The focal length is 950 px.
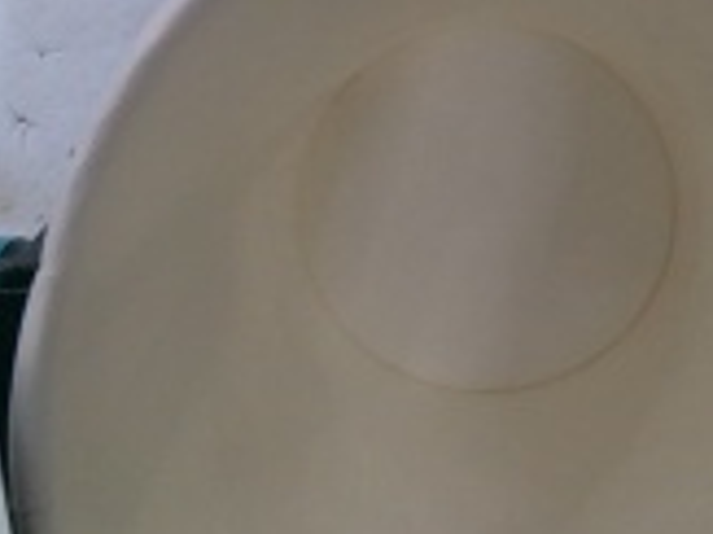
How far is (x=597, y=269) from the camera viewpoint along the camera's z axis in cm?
11.4

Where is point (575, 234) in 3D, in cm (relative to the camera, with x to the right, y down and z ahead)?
(2.6, -0.4, 11.3)

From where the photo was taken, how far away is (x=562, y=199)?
0.367ft

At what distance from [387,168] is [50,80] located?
0.10 m

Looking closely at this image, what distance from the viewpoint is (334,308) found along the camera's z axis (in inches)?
4.73

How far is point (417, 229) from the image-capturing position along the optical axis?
116 mm

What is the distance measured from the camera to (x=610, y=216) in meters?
0.11

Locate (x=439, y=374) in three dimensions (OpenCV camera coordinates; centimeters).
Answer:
(1.1, 1.3, 12.3)

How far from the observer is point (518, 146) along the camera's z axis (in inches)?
4.32

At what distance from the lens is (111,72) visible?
0.18m

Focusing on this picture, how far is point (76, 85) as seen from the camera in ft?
0.60

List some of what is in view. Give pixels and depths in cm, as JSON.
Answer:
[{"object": "empty cup", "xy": [544, 304], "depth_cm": 11.7}]
